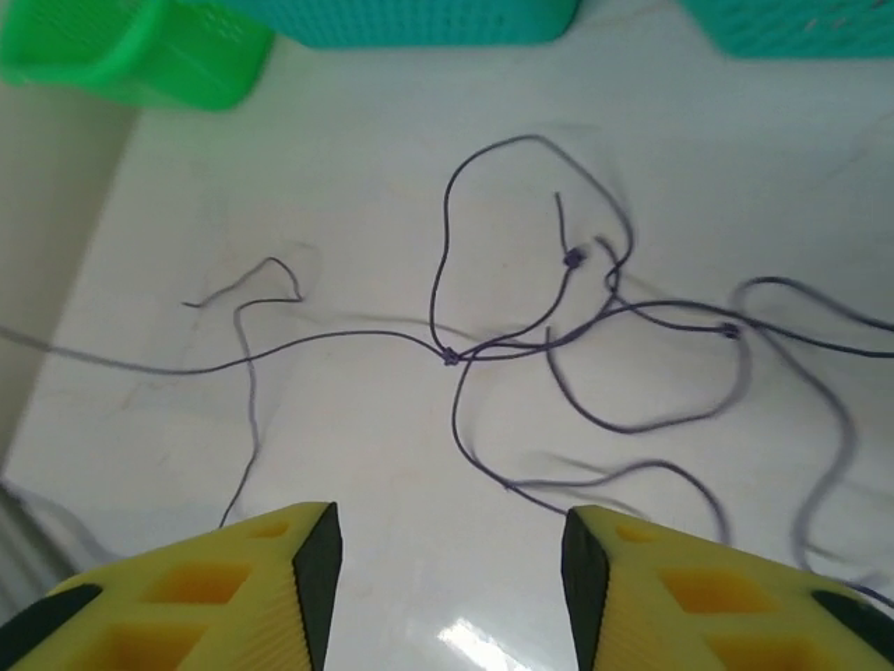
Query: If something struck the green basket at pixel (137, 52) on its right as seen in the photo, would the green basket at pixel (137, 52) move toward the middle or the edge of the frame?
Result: the edge
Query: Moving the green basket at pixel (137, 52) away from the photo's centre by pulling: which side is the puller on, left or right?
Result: left
